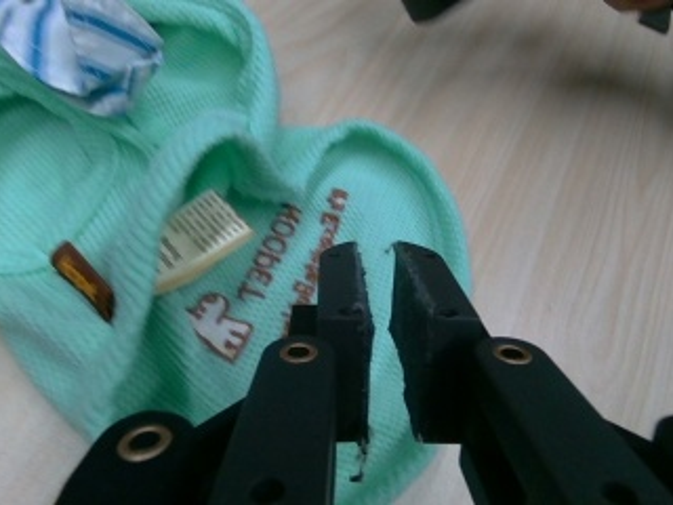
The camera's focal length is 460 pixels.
Report the point-to-point distance between the woven label at (x=202, y=232) and the spot at (x=165, y=163). Use mm. A rough figure will do. Number only.
46
Report the point-to-point distance between the spot at (x=411, y=314) and the spot at (x=531, y=318). Use mm. A rough figure will do. Number only.
112
Report the point-to-point distance between the spot at (x=457, y=24) and the spot at (x=438, y=72). Use mm. A rough figure will do. Number only.
50
Report the point-to-point distance between the spot at (x=247, y=375) and the spot at (x=57, y=62). Use mm. A rough figure will do. Number only.
115
How far from the camera would you say the woven label at (x=202, y=232) is in mm? A rough figure will do. Number only.
151
Need the farther of the spot at (x=457, y=24) and the spot at (x=247, y=375) from the camera.
spot at (x=457, y=24)
If I'm looking through this camera, how far away is the spot at (x=165, y=163) in mm? A rough figure will do. Number only.
108
In this picture, how far from the camera is the spot at (x=57, y=62) in mm? A rough figure will do. Number only.
142
